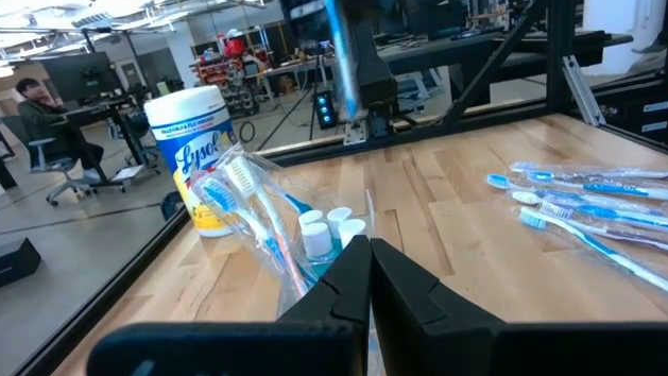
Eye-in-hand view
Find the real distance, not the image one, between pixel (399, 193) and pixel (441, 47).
698 mm
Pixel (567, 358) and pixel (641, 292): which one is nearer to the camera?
pixel (567, 358)
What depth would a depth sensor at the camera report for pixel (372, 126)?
754 mm
